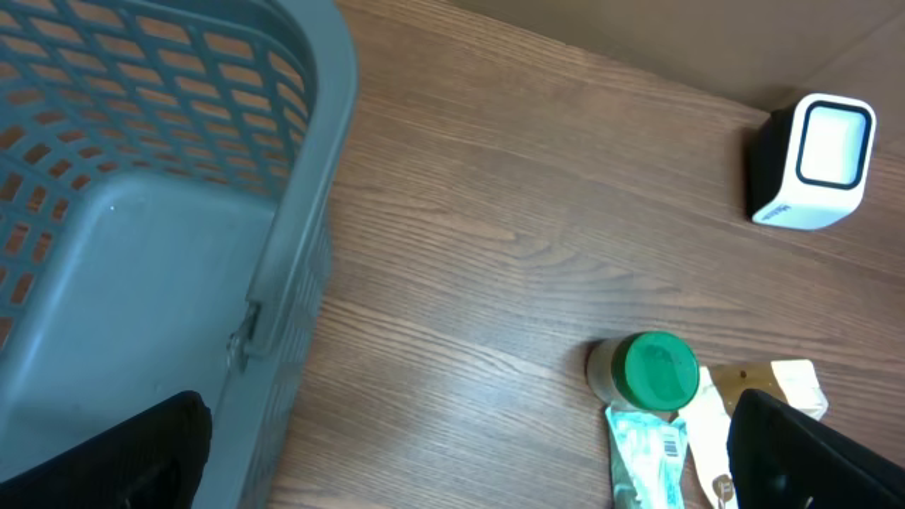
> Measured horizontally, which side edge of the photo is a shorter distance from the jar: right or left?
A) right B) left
A) right
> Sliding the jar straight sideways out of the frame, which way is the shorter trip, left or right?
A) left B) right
B) right
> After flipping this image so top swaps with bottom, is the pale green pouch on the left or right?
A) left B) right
B) right
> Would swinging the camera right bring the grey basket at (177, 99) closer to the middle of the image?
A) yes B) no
B) no
